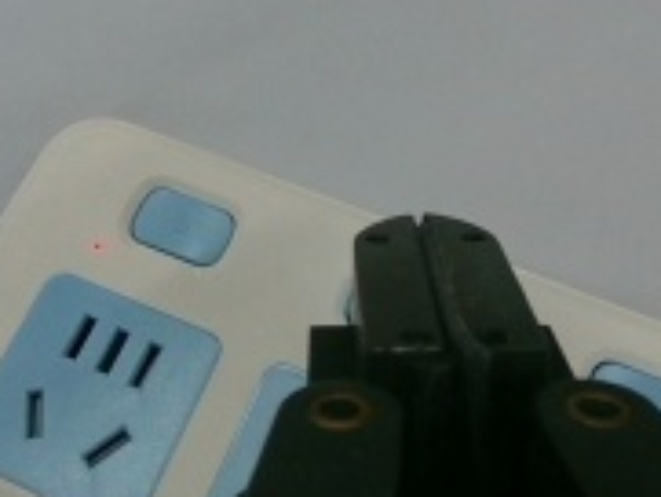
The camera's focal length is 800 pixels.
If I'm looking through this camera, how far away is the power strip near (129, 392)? 13.3 cm
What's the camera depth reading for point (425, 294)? 9.2 cm
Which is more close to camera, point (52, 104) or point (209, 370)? Point (209, 370)
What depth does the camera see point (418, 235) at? 11.7 cm
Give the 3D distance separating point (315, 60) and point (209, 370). 9.0 cm
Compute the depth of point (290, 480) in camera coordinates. 6.4 cm
